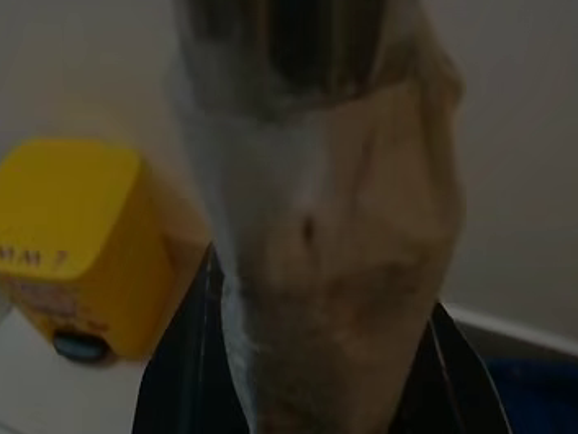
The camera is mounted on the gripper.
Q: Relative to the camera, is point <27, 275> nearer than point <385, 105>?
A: No.
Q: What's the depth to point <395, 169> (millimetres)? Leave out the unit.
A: 65
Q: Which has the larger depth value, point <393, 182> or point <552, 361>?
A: point <552, 361>
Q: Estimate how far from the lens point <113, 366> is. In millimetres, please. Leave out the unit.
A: 1070
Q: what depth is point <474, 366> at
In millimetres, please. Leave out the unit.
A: 74
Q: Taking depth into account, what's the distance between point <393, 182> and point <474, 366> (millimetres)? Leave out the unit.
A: 23
